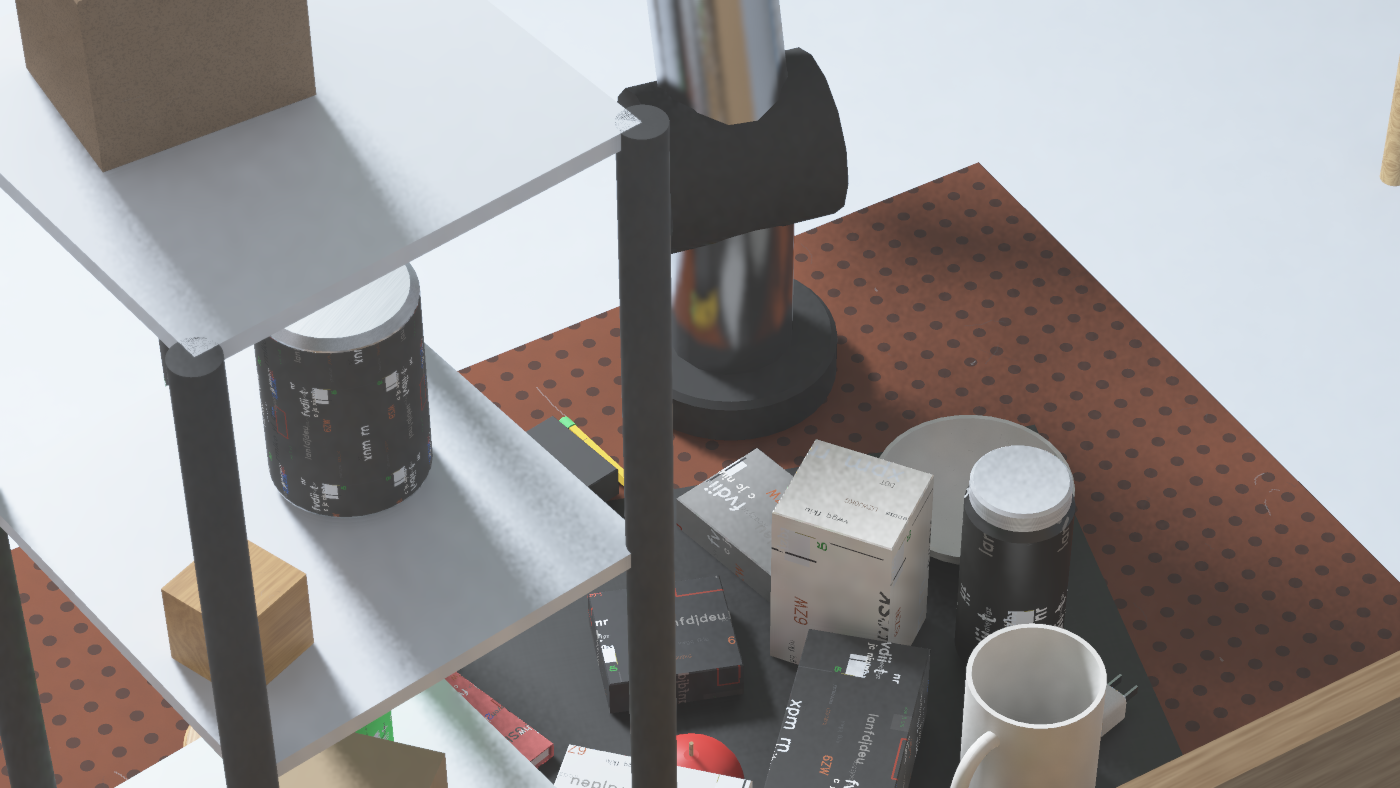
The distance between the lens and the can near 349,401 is 5 ft.
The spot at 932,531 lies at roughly 8 ft from the camera.
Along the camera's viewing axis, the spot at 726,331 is 8 ft out.
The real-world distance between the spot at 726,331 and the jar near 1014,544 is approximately 1 ft.
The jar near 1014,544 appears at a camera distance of 7 ft.
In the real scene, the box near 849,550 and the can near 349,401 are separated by 2 ft, point to point.
